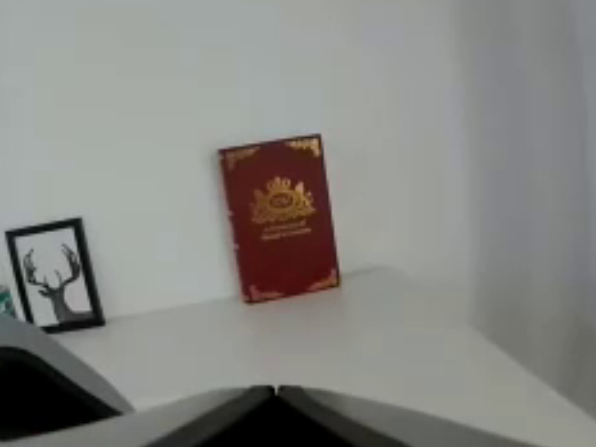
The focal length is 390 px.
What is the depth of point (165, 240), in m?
0.680
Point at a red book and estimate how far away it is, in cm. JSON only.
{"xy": [276, 193], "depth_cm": 65.5}
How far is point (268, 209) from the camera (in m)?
0.657
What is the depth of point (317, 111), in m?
0.692
